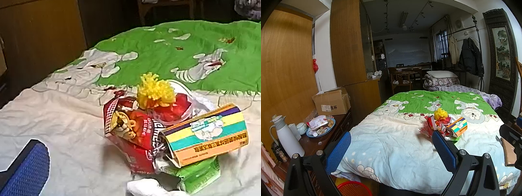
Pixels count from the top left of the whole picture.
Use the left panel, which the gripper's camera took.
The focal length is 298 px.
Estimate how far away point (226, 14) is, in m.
2.762
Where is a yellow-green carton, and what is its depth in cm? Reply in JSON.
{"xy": [200, 175], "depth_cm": 34.9}
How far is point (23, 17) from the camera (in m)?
1.161
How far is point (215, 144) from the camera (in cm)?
34.2
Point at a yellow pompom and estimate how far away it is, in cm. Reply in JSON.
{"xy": [155, 89], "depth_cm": 38.5}
